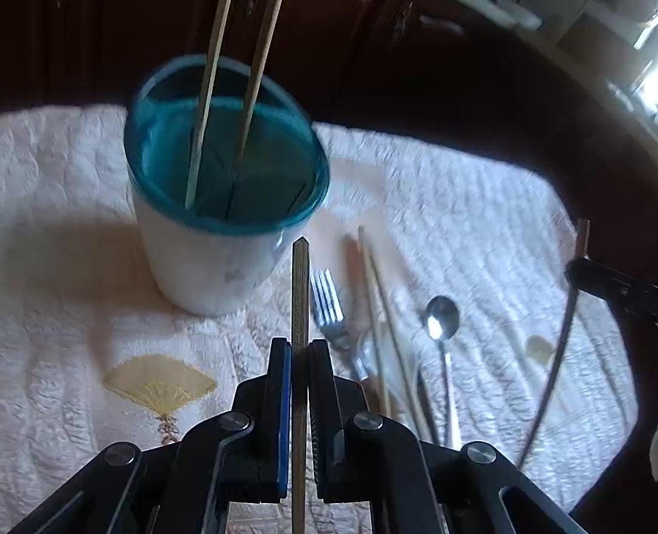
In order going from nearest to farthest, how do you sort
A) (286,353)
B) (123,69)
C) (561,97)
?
(286,353) < (123,69) < (561,97)

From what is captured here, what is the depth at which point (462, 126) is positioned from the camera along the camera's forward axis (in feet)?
3.679

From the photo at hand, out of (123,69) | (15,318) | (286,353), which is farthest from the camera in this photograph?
(123,69)

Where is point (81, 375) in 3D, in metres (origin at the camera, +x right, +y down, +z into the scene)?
(-0.158, 0.072, 0.191)

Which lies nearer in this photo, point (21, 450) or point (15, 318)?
point (21, 450)

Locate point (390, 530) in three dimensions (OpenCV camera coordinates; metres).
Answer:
(0.012, 0.046, 0.052)

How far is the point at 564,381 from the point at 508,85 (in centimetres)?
92.3

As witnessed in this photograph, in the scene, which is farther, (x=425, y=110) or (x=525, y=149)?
(x=425, y=110)

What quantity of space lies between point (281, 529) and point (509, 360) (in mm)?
277

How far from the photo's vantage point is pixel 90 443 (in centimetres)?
16.8

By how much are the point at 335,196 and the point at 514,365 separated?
10.16 inches

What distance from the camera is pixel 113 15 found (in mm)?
571

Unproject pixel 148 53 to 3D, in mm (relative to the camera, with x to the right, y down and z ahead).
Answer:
(-418, -511, 689)

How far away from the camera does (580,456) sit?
304mm

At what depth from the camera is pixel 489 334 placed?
0.355 metres

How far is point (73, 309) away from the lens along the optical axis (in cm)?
21.1

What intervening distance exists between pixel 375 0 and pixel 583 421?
0.955 meters

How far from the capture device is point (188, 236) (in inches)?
6.74

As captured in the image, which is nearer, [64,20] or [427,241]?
[427,241]

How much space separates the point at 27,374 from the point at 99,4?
0.804 m

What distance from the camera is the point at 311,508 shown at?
7.86 inches

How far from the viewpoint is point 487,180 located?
18.65 inches

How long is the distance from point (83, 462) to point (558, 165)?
107.5 cm
